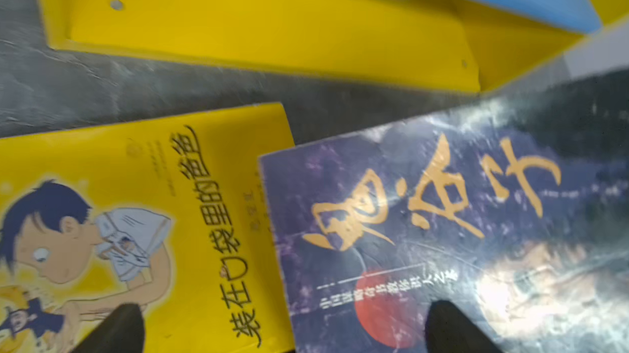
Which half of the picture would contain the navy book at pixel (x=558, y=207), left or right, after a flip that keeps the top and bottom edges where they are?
left
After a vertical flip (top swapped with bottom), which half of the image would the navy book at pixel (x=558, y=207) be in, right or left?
right
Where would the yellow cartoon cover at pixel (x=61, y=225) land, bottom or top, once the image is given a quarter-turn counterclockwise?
bottom
